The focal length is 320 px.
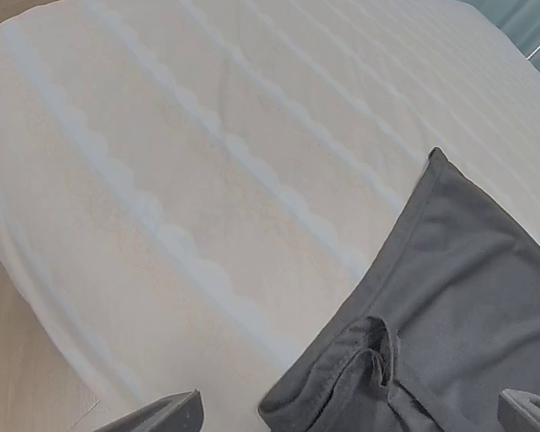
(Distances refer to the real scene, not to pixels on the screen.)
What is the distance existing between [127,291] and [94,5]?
26.7cm

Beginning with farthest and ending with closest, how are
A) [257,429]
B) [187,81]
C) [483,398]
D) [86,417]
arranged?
[86,417] → [187,81] → [483,398] → [257,429]

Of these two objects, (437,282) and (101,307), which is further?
(437,282)

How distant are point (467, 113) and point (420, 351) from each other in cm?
37.2

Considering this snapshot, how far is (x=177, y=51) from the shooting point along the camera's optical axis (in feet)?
0.873

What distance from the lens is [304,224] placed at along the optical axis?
0.218m

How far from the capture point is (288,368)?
0.553 ft

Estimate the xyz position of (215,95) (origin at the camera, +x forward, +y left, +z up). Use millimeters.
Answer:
(254, 45, 95)

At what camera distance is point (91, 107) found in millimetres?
215

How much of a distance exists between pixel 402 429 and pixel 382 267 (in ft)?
0.362

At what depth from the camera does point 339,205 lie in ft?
0.774

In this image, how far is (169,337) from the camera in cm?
16.6

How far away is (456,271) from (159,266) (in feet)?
0.715

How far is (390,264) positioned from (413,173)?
0.362 ft

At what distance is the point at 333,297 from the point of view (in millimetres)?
196

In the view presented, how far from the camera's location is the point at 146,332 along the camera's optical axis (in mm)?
167

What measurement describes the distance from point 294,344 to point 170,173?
130 mm

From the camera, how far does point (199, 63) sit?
0.877 ft

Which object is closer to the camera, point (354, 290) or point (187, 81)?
point (354, 290)

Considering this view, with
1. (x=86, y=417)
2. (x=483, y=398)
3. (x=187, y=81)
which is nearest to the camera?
(x=483, y=398)

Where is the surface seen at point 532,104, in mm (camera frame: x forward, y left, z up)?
(593, -611, 289)

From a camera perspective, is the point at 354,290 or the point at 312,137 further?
the point at 312,137

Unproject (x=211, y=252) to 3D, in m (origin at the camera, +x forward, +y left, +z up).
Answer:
(0.191, 0.034, -0.021)
